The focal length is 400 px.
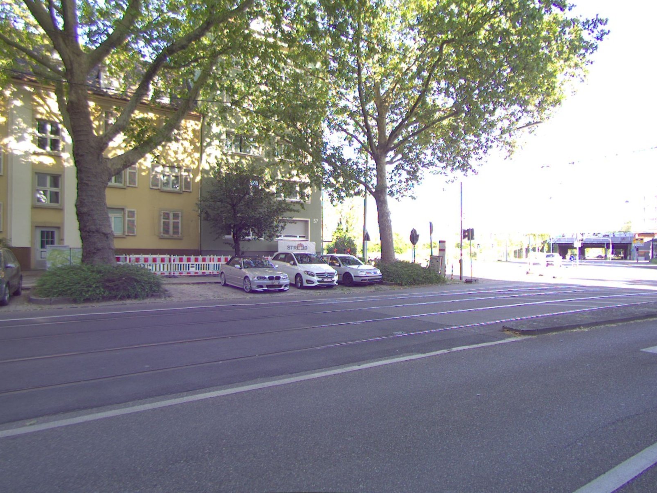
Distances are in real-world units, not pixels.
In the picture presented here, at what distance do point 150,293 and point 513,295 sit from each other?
38.7 ft

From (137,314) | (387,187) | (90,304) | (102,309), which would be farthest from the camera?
(387,187)

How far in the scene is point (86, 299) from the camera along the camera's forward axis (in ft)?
38.9

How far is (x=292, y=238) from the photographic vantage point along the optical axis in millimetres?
30123

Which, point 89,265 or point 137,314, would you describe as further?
point 89,265

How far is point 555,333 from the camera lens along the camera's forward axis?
735 cm

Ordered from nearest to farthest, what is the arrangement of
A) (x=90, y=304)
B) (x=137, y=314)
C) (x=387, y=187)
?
(x=137, y=314) → (x=90, y=304) → (x=387, y=187)

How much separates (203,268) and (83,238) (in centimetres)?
814

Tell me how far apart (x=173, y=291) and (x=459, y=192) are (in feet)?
56.9

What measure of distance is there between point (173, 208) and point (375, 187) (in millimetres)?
13374

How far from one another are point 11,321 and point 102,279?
5.00 metres

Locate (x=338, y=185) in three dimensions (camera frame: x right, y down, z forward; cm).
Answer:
(49, -280, 1952)

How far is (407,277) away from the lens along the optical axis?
1999cm

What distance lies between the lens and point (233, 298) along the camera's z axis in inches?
475

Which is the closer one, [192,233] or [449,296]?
[449,296]

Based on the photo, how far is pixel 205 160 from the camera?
89.2 ft

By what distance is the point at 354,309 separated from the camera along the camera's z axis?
9.69 m

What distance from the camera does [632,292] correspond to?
49.2 feet

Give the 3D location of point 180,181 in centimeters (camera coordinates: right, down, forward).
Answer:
(-991, -418, 2662)

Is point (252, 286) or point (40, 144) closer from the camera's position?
point (252, 286)

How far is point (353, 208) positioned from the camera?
211 feet

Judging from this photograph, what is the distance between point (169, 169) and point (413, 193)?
16.0 metres

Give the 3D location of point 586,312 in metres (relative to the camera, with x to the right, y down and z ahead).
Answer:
(5.69, 1.39, 9.18)
